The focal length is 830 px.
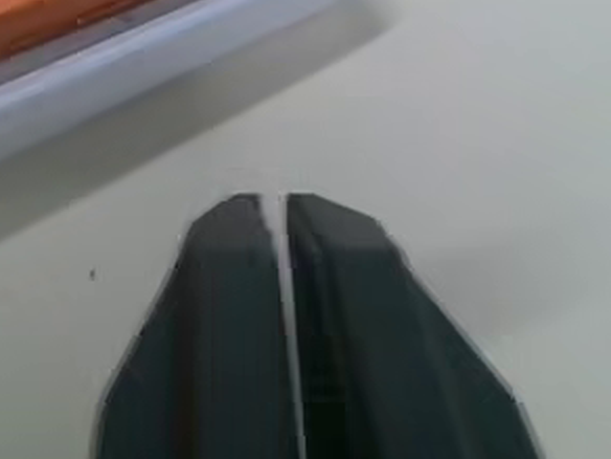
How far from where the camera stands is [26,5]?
0.374 ft

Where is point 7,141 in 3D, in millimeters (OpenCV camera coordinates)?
(-46, -13, 122)

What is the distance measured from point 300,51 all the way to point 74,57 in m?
0.053

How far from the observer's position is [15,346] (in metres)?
0.117

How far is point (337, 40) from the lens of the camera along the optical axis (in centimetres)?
16.6

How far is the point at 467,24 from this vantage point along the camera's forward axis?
0.183 metres

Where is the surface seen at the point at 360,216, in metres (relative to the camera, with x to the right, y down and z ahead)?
(0.006, -0.001, 0.088)

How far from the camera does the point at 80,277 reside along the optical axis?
4.90 inches

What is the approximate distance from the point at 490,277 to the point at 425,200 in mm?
18

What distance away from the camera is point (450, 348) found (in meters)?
0.072

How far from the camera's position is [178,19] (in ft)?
0.431

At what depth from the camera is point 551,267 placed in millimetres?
164

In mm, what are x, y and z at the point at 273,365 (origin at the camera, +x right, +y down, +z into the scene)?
(-3, 11, 68)

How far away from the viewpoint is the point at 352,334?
0.229ft
